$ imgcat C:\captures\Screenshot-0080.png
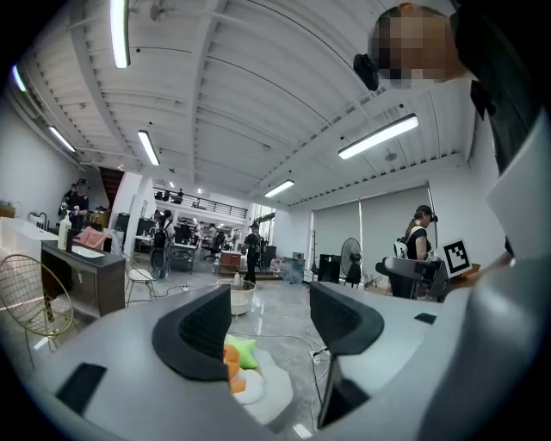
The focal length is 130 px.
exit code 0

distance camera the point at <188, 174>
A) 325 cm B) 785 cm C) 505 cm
A)

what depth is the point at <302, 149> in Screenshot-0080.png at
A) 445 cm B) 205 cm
B)

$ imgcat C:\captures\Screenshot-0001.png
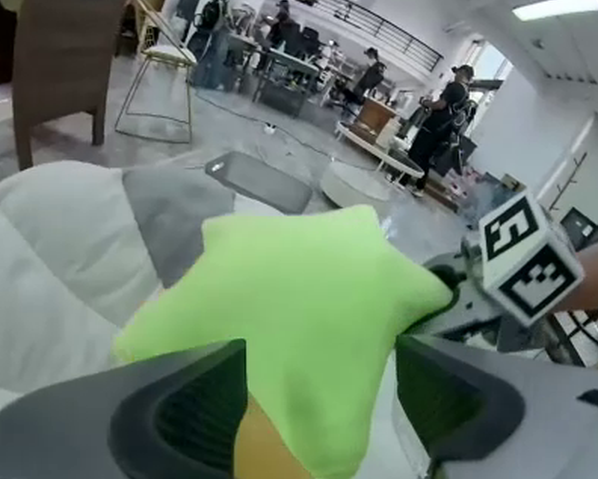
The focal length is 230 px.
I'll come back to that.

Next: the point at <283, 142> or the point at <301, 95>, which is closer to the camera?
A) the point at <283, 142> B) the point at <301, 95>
A)

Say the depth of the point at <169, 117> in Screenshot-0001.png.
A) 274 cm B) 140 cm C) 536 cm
B)

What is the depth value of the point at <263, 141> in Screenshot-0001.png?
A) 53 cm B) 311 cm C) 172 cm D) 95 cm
C)

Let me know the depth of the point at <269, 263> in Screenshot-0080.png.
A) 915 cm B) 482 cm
B)

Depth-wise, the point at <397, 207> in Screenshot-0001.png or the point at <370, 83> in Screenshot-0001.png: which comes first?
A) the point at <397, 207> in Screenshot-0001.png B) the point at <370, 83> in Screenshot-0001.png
A)

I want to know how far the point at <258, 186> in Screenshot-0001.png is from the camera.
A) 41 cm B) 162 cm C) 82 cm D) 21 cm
C)

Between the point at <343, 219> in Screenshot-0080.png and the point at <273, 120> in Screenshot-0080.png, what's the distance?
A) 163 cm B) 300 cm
B)

